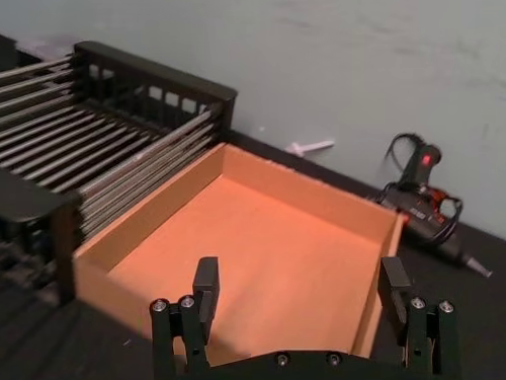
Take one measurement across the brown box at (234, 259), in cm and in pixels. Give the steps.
Physical span ≈ 20.0 cm
Edges: (124, 214), (378, 319)
Apparent span = √((378 − 124)² + (319 − 214)²) = 275 px
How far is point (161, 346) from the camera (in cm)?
14.1
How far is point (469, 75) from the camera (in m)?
0.404
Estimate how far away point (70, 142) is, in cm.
43.0
